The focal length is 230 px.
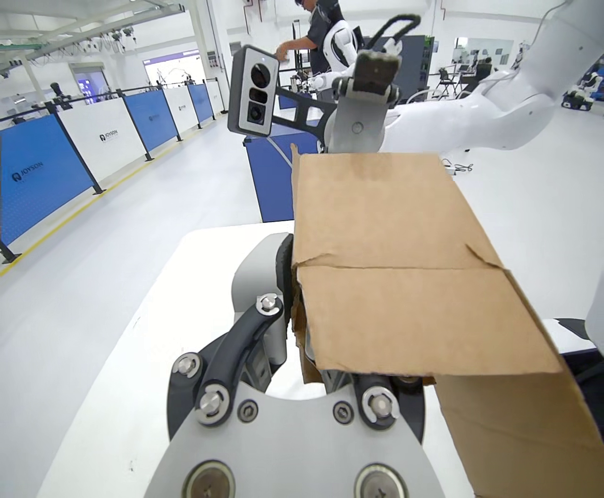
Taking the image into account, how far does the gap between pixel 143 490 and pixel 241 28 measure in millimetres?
9874

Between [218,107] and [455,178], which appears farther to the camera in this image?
[218,107]

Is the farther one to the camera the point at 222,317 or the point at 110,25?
the point at 110,25

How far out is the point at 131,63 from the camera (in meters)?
5.748

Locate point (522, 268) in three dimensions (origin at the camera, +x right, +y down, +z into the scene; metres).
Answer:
(1.388, 0.078, 1.291)

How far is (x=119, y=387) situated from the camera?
367 millimetres

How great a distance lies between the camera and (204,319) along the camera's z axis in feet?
1.515

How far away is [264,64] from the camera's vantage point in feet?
0.605

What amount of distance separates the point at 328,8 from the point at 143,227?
2461mm

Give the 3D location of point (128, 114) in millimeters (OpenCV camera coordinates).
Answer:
(-2704, -2288, 3494)

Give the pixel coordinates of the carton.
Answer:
[391, 264]

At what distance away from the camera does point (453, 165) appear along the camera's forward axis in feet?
7.916

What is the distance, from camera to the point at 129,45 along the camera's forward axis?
5609mm

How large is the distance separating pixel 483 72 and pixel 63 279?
822.8cm

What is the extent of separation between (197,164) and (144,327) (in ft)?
11.810

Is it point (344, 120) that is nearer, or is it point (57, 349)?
point (344, 120)

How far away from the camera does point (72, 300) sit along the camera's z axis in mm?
1447

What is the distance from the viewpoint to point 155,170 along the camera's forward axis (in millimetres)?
3526
